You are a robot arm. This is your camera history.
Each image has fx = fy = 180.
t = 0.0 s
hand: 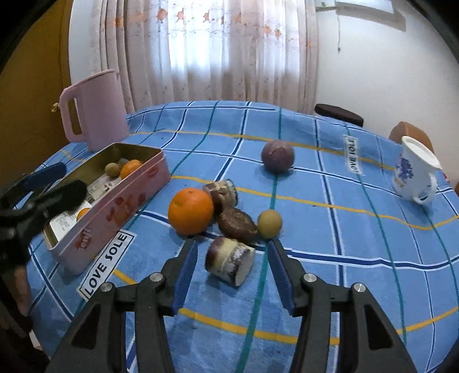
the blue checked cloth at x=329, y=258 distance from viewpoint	14.4 cm
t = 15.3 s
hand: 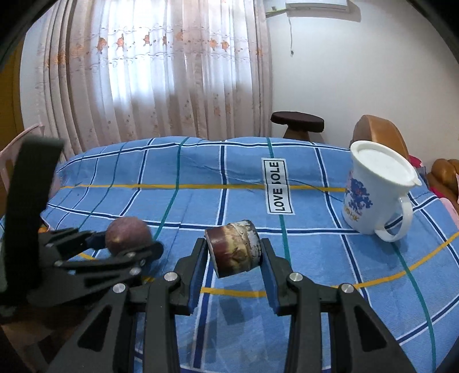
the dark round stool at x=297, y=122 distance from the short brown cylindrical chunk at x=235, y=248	183.7 cm
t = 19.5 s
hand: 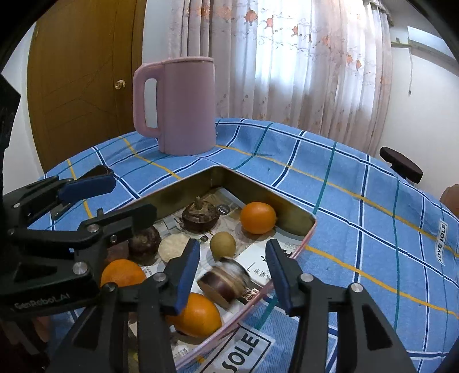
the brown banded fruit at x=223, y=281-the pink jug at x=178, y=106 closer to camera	the brown banded fruit
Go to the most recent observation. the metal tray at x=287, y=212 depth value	18.4 cm
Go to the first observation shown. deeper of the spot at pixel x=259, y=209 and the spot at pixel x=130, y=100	the spot at pixel x=130, y=100
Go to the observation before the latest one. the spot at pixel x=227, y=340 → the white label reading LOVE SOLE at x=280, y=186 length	20.6 cm
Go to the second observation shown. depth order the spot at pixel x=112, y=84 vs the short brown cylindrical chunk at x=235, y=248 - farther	the spot at pixel x=112, y=84
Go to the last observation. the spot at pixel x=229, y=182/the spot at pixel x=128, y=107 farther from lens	the spot at pixel x=128, y=107
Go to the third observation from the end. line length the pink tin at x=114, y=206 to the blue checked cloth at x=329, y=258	23.3 cm
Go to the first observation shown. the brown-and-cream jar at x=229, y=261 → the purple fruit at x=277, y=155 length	16.4 cm
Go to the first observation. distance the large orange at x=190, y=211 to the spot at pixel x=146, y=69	108.0 cm
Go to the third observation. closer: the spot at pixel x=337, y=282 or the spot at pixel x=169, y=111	the spot at pixel x=337, y=282
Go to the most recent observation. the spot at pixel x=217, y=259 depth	16.6 cm
